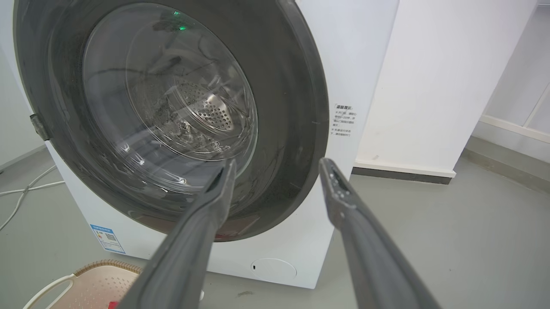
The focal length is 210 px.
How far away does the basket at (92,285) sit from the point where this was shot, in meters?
Its depth is about 0.457 m.
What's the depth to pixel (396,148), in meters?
Depth: 0.921 m.
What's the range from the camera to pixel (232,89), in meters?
Roughly 0.346 m.
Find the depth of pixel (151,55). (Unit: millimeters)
That's 339 mm.
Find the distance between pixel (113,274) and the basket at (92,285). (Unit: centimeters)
Just about 5.0 cm.
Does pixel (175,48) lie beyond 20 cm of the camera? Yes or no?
Yes
